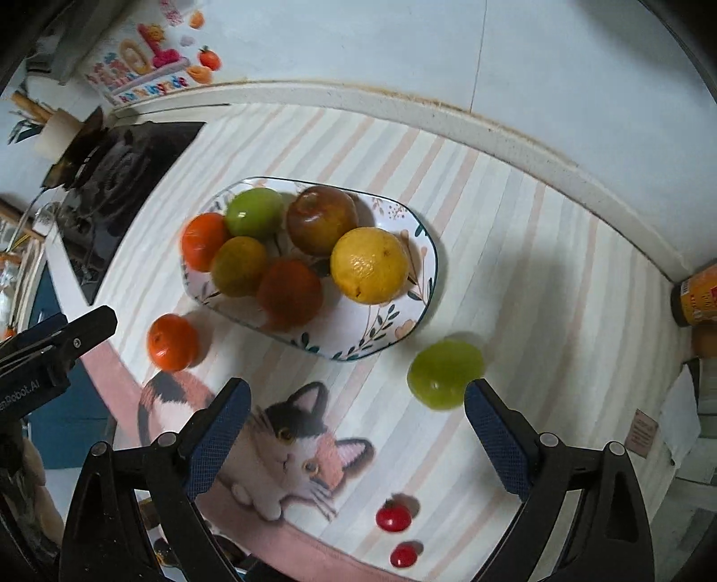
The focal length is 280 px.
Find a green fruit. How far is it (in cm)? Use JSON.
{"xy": [442, 370], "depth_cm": 19.0}
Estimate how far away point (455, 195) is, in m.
0.27
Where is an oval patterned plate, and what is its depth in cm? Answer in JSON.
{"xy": [347, 330], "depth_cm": 24.0}
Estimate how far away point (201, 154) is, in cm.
35.7
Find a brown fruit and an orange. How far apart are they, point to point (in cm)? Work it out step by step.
Brown fruit: pixel (322, 215), depth: about 21.5 cm
Orange: pixel (173, 340), depth: about 23.1 cm
Difference in the image plane: about 18.9 cm
Depth difference = 23.1 - 21.5 = 1.6 cm
Total distance = sqrt(difference in the image plane^2 + depth difference^2) = sqrt(18.9^2 + 1.6^2) = 19.0 cm
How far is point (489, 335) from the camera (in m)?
0.23
